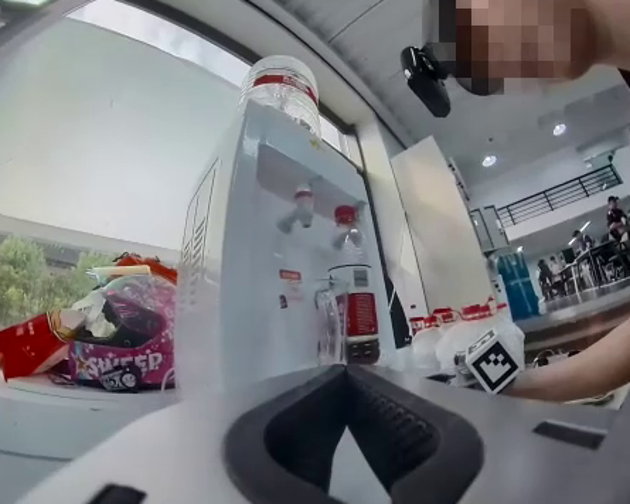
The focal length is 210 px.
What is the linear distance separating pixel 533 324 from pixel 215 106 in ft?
9.583

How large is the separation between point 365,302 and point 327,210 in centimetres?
18.1

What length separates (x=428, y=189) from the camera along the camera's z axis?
137.0 centimetres

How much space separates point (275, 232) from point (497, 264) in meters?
3.238

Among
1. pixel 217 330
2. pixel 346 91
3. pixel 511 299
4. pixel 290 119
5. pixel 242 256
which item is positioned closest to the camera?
pixel 217 330

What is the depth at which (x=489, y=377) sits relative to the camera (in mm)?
214

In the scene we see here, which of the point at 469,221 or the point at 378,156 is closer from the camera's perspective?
the point at 469,221

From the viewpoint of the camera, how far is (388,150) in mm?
1806

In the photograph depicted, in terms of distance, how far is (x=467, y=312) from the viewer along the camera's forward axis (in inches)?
24.01

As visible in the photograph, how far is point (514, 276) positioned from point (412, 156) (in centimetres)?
224.2

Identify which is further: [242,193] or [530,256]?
[530,256]

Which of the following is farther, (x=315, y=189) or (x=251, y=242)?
(x=315, y=189)

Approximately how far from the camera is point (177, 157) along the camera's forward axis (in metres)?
0.829

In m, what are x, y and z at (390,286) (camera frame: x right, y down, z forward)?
(0.422, 0.196, 1.144)

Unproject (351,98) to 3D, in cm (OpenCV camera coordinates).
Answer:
(32.1, -150.3, 182.0)

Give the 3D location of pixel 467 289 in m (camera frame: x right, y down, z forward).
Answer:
(0.885, 0.215, 1.044)

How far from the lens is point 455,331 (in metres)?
0.601

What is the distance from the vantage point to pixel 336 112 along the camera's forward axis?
197.8 cm

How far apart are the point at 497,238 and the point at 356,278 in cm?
184.7

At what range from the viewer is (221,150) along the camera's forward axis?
1.018 ft

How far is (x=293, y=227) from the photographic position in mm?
311

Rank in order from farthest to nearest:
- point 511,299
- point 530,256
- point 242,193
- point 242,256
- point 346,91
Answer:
point 530,256
point 511,299
point 346,91
point 242,193
point 242,256

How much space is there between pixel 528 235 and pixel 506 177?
2.024m
